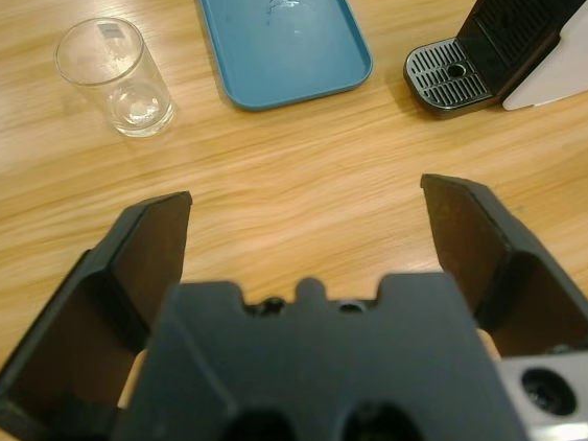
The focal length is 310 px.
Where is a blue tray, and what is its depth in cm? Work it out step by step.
Position in the image: (279, 23)
Edges: (208, 41), (347, 2)
Span in pixels = √((347 − 208)² + (41 − 2)²) = 144 px
True span ≈ 17.5 cm
Depth = focal length × true span ÷ span in pixels = 310 × 17.5 ÷ 144 = 37.7 cm
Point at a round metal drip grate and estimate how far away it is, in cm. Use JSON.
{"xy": [451, 74], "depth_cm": 34.0}
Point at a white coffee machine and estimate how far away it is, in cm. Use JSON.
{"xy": [587, 39], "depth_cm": 25.0}
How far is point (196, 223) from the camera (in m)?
0.30
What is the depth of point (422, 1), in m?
0.39
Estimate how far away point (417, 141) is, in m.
0.33
